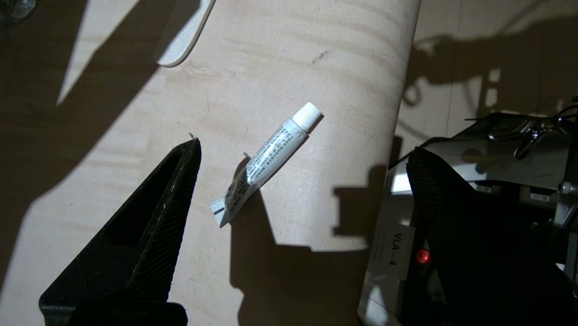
Query: i need the depth for the small white tube at (264, 163)
In inches, please. Just the number.
Result: 6.3
Query: Depth estimate for the pale wooden table at (308, 55), please. In inches, please. Just the number.
Result: 6.7
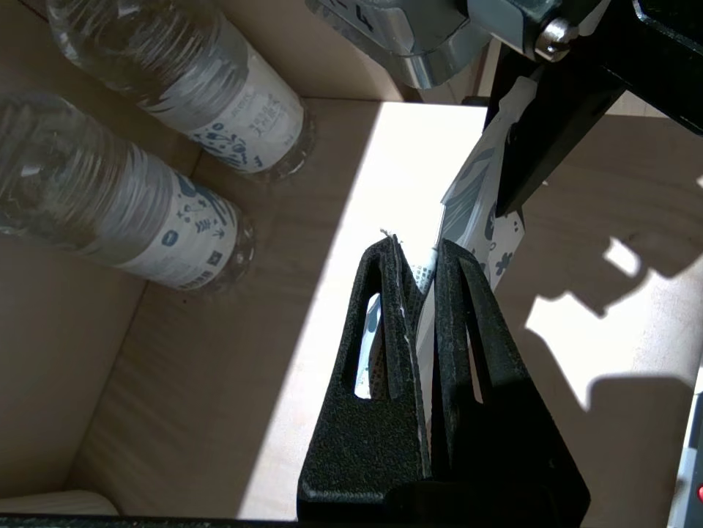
Query: i need the depth for point (199, 295)
In inches, please. Just the number.
Result: 13.7
Query: Depth estimate for point (354, 77), please. In inches, please. Just the number.
Result: 12.3
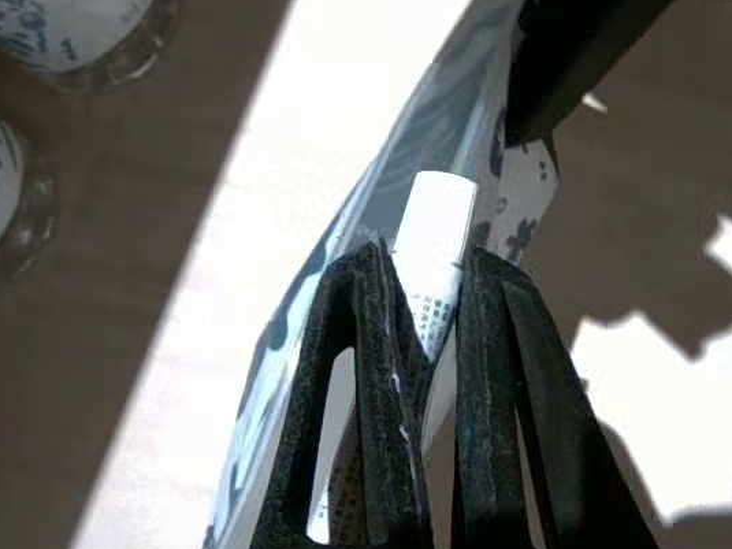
Query: i need the depth for the wooden shelf board at (17, 418)
In inches, please. Just the number.
Result: 11.8
Query: Depth estimate for point (717, 140), please. In inches, please. Just the number.
Result: 10.2
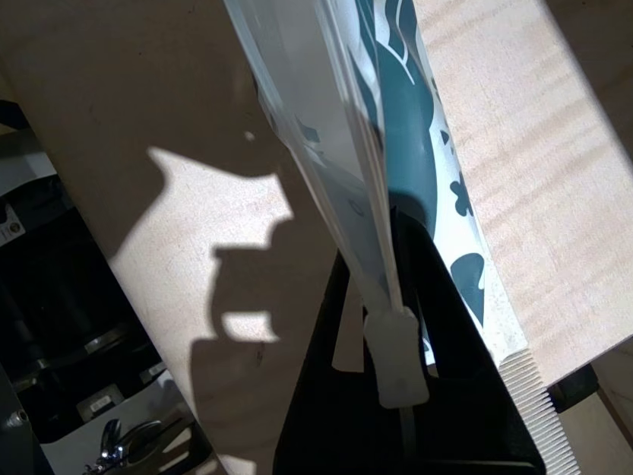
Query: i need the depth for point (566, 112)
In inches, please. Just the number.
Result: 7.6
Query: Depth estimate for point (624, 310), please. In inches, please. Just the number.
Result: 7.6
